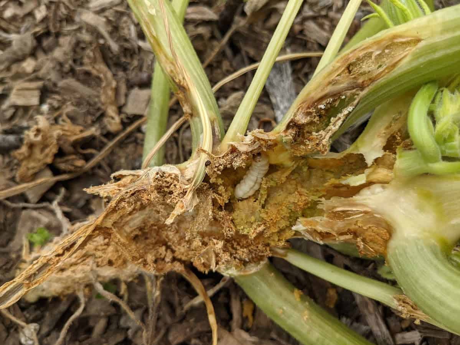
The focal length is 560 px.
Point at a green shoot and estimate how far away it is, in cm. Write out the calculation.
Pixel: (157, 115)
Edge pixels: (152, 166), (160, 66)
Span in pixels = √((160 − 152)² + (166 − 66)²) = 100 px
Physical span ≈ 5.0 cm
Depth = focal length × physical span / span in pixels = 560 × 5.0 / 100 = 28.0 cm
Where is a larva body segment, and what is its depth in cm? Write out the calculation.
Pixel: (252, 177)
Edge pixels: (238, 198), (266, 155)
Span in pixels = √((266 − 238)² + (198 − 155)²) = 51 px
Physical span ≈ 2.1 cm
Depth = focal length × physical span / span in pixels = 560 × 2.1 / 51 = 23.1 cm
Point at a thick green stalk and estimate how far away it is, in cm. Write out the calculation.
Pixel: (352, 281)
Edge pixels: (274, 250), (442, 326)
Span in pixels = √((442 − 274)² + (326 − 250)²) = 184 px
Physical span ≈ 8.2 cm
Depth = focal length × physical span / span in pixels = 560 × 8.2 / 184 = 25.0 cm
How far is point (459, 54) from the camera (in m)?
0.205
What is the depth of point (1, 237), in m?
0.300
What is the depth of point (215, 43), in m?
0.327
